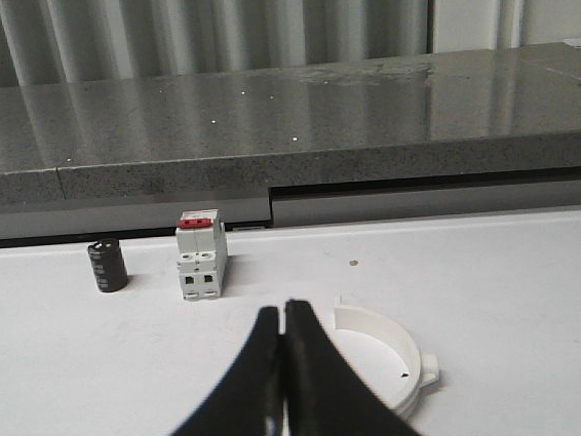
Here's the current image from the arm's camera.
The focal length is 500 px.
the spot at pixel 565,197 → the spot at pixel 434,185 length (cm): 14.9
the spot at pixel 100,426 → the spot at pixel 106,158 length (cm): 32.0
the spot at pixel 430,243 → the spot at pixel 376,12 length (cm): 65.1
which farther the spot at pixel 187,17 or the spot at pixel 434,185: spot at pixel 187,17
